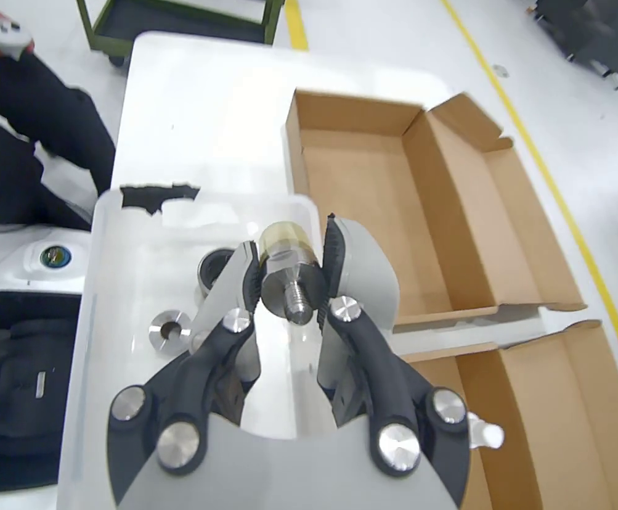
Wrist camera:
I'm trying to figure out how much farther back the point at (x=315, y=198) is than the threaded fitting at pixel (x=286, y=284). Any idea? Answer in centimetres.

30.0 cm

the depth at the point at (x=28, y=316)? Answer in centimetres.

52.2 cm

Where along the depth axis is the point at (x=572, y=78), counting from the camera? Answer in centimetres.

218.0 cm

